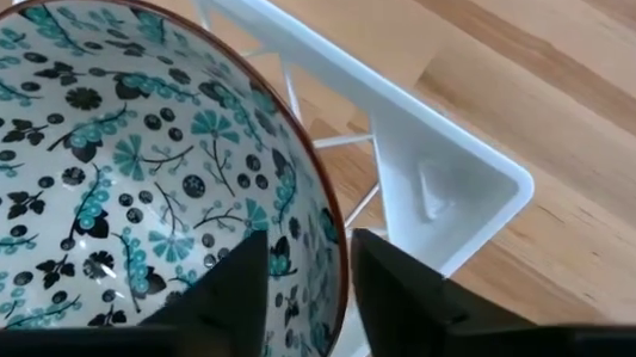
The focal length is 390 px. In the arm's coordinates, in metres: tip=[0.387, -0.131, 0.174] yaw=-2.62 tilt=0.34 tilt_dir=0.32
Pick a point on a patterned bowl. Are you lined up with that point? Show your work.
Patterned bowl: pixel (122, 153)
Going straight down, the gripper lands at: (313, 244)
Gap right in the image ~ -0.072 m
Gap up in the image ~ 0.019 m
Image right, in the arm's axes = (cos(yaw), sin(yaw)) = (cos(-2.62), sin(-2.62)) = (-0.867, -0.498)
Image up, in the arm's axes = (-sin(yaw), cos(yaw)) = (0.498, -0.867)
Move = gap right * image right + gap up * image up = -0.072 * (-0.867, -0.498) + 0.019 * (0.498, -0.867) = (0.072, 0.019) m
New position = tip + move = (0.387, -0.131) + (0.072, 0.019) = (0.459, -0.112) m
Length of the move = sqrt(0.072**2 + 0.019**2) = 0.074 m
Lined up (within 0.02 m)? 0.074 >= 0.02, so no
